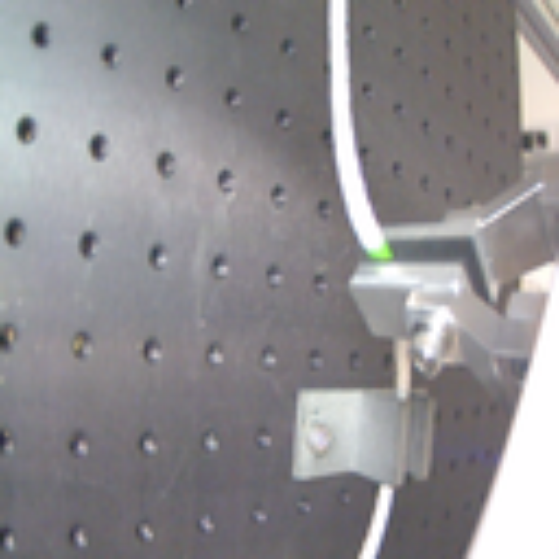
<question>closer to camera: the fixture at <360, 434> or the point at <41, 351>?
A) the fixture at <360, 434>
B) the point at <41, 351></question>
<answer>B</answer>
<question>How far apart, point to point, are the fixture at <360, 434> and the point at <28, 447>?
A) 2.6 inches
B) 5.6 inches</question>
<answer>B</answer>
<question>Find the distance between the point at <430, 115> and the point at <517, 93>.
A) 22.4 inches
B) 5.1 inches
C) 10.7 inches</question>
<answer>B</answer>
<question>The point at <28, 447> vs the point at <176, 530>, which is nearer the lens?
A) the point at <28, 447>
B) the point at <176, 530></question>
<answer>A</answer>
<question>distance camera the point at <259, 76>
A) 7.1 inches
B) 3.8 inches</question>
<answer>A</answer>
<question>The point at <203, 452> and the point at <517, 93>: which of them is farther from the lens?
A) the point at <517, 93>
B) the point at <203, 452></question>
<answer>A</answer>
